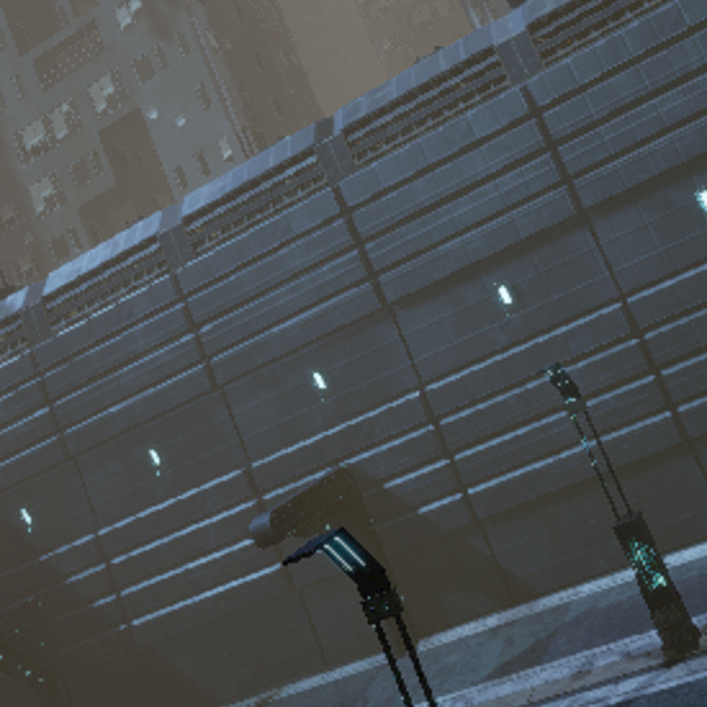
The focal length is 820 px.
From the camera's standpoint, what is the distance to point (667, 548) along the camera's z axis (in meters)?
20.2

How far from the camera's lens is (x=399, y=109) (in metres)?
21.8

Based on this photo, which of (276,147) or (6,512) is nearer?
(276,147)

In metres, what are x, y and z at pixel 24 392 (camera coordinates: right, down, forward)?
(-9.84, 0.75, 29.57)

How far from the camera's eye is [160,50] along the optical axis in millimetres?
42836

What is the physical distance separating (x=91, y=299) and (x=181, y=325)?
3.90 metres

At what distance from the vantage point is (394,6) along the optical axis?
61.9 meters

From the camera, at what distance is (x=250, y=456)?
2592 cm

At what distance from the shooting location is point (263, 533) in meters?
21.1

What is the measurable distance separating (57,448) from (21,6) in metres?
31.1

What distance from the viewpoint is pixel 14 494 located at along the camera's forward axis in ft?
101

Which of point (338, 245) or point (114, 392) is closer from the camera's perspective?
point (338, 245)

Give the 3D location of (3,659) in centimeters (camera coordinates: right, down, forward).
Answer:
(-959, 832, 2948)

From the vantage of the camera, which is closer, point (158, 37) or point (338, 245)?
point (338, 245)

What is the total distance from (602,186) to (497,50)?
15.1 ft

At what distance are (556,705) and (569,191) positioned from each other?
10.8 metres

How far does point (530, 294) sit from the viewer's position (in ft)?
67.8

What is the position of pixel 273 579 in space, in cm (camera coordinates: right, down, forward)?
(-186, 596, 2598)

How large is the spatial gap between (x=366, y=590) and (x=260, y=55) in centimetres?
4255

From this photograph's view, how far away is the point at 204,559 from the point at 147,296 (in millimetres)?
7743

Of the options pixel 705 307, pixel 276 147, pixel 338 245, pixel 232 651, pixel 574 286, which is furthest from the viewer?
pixel 232 651

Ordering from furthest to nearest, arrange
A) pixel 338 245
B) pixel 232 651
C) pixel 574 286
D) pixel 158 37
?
pixel 158 37
pixel 232 651
pixel 338 245
pixel 574 286

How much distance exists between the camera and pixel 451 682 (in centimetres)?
2016
